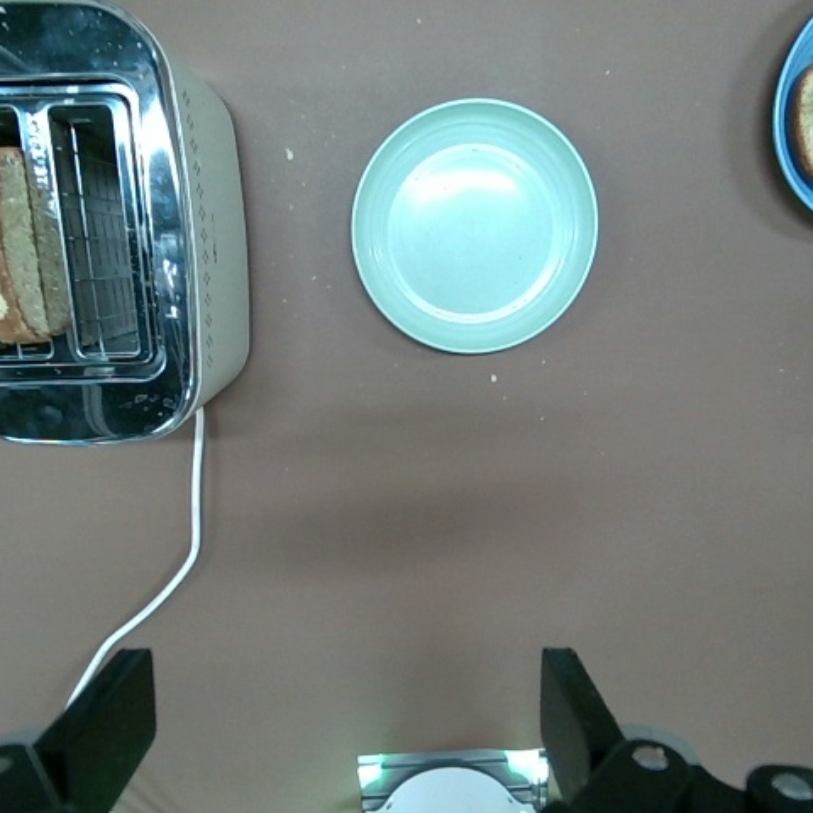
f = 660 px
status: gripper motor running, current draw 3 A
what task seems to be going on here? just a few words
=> making toast
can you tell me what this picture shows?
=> a top-down view of a brown surface with a silver and white toaster holding bread, an empty mint green plate, part of a blue plate with bread on it, and black gripper fingers at the bottom.
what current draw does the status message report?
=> the reported current draw is 3 A.
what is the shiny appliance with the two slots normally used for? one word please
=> toasting
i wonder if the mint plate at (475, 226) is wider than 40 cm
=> nope
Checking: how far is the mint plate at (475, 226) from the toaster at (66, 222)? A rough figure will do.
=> 31 cm
